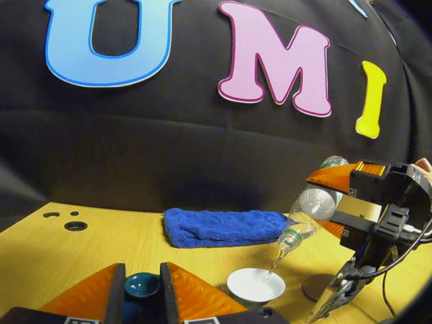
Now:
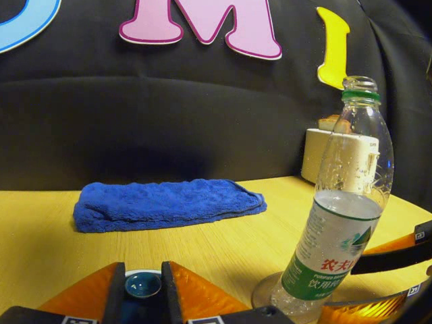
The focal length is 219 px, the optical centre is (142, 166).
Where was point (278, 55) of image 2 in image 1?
[328, 113]
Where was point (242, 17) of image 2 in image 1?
[306, 78]
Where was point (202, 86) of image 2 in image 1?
[271, 138]
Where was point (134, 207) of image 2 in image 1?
[216, 230]
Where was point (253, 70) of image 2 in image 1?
[308, 125]
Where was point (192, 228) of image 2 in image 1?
[256, 247]
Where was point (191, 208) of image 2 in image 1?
[256, 233]
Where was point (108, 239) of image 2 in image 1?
[199, 253]
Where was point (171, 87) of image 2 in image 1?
[249, 137]
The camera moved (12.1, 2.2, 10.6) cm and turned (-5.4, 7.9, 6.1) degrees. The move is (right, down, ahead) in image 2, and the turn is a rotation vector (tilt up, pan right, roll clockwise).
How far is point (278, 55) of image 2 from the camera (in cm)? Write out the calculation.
In image 1: (328, 113)
Lens distortion: too large to triangulate
Estimated depth ≈ 34.4 cm
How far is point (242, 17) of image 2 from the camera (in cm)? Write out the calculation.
In image 1: (306, 78)
Lens distortion: too large to triangulate
Estimated depth ≈ 30.5 cm
